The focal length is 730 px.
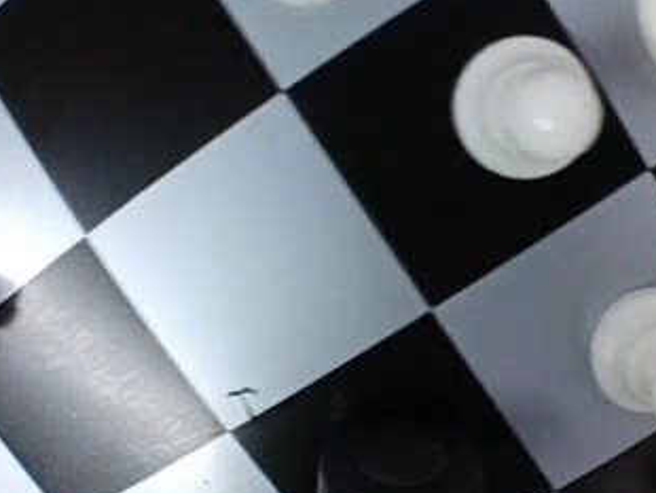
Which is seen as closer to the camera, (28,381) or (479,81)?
(479,81)

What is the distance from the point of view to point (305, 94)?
0.272ft

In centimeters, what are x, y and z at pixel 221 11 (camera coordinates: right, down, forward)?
(-1.3, -2.7, 8.2)

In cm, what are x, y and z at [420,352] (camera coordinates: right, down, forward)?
(1.1, 1.3, 8.8)

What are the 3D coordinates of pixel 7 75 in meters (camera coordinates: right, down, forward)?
(-0.042, -0.022, 0.087)

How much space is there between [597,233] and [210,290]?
0.157ft

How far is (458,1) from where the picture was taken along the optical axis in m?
0.078

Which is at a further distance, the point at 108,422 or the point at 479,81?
the point at 108,422

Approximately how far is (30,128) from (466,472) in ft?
0.223

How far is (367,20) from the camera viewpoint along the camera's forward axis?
0.080 m

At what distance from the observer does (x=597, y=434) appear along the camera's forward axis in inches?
3.48

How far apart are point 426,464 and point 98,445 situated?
4.7cm

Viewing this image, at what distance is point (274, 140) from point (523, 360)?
41 millimetres

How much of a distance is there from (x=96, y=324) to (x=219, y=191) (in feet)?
0.083

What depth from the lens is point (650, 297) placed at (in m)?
0.080

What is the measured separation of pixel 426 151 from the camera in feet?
0.271

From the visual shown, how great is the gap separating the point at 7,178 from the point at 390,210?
50 mm

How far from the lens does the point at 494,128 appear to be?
7.4cm

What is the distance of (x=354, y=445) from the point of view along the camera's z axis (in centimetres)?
8.3

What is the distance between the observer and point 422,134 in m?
0.082
